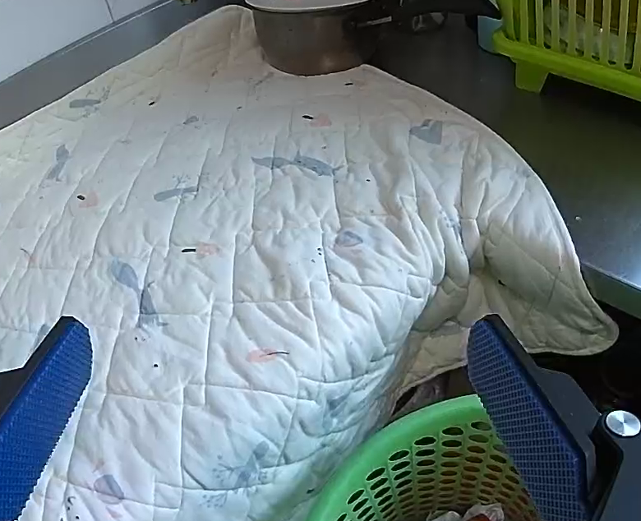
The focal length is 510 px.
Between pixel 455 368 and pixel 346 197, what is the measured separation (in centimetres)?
26.8

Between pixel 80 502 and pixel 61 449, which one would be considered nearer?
pixel 80 502

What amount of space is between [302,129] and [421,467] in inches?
14.39

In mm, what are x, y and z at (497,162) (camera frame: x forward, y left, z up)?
(439, -164, 86)

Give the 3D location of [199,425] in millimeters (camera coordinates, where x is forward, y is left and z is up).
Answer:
(311, 76, -109)

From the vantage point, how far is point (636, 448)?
0.071 metres

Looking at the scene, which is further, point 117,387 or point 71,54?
point 71,54

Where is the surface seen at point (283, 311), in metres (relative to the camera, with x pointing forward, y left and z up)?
(0.368, 0.026, -0.037)

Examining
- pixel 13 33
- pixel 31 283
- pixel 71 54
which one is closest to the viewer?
pixel 31 283

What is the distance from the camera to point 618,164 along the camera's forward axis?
1.411 feet

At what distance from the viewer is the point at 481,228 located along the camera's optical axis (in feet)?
1.348

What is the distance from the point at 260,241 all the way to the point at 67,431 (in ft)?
0.722

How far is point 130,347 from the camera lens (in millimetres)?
362

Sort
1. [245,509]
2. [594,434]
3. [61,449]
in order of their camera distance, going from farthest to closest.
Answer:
[245,509] → [61,449] → [594,434]

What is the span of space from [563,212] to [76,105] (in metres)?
0.611

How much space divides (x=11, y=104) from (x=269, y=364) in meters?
0.503

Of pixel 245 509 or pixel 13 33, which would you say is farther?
pixel 13 33

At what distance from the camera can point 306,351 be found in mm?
344

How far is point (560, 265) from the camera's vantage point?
1.217 feet

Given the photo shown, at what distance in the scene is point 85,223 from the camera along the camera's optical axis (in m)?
0.480

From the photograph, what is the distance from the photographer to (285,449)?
34.4 cm

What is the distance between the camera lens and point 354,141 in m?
0.506

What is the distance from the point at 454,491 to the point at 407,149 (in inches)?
13.52
